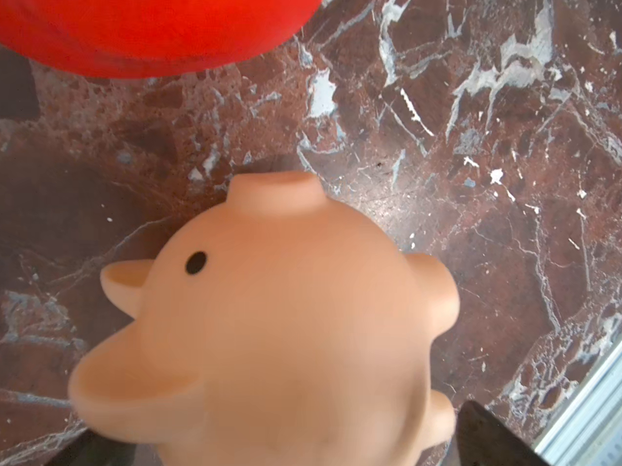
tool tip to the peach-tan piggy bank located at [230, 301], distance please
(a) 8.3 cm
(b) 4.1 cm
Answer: b
